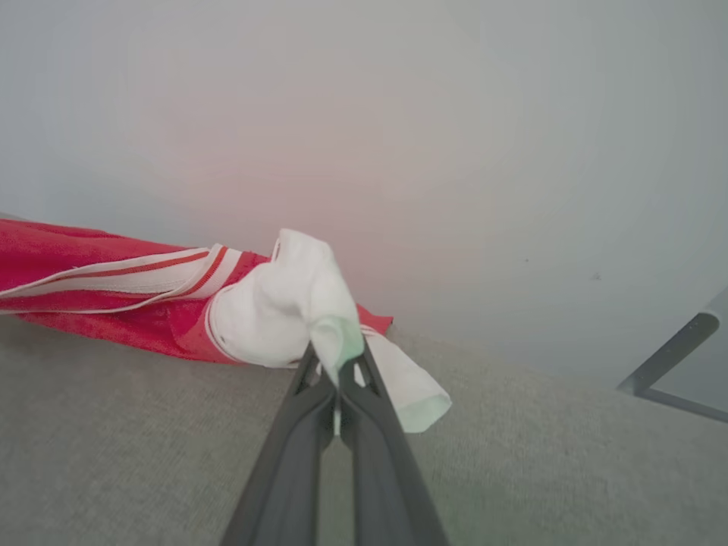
Please tell me the depth of the spot at (599, 63) as seen from the camera.
about 251 millimetres
Give an estimate of the distance between the spot at (340, 46) and the spot at (540, 422).
about 294 millimetres
how about the spot at (440, 133), is it farther than 160 millimetres from the camera
Return a boolean.
true
At what distance from the camera does the spot at (340, 46) appear?
about 284 millimetres
how much further is the spot at (540, 422) than the spot at (553, 503) from the cam
about 35 millimetres
For this image, determine the depth of the spot at (501, 66).
about 267 millimetres
What is the depth value of the spot at (468, 68)?
about 274 millimetres
